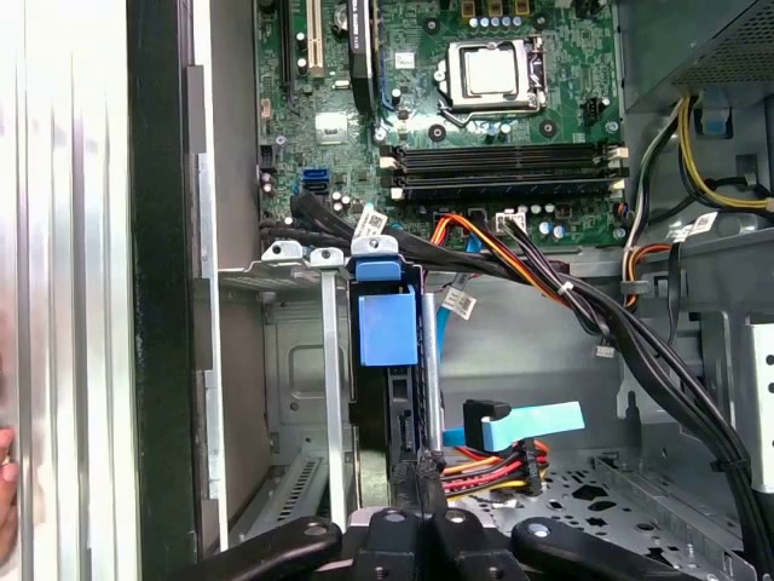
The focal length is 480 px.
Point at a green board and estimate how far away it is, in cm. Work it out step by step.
Position in the image: (578, 47)
Edges: (260, 123), (619, 123)
Size in the image = 619 − 260 = 359 px
Real size ≈ 24.2 cm
Distance from the camera = focal length × real size / size in the image = 480 × 24.2 / 359 = 32.4 cm
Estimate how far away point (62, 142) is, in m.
0.34
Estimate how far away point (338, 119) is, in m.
0.32
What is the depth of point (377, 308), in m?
0.18
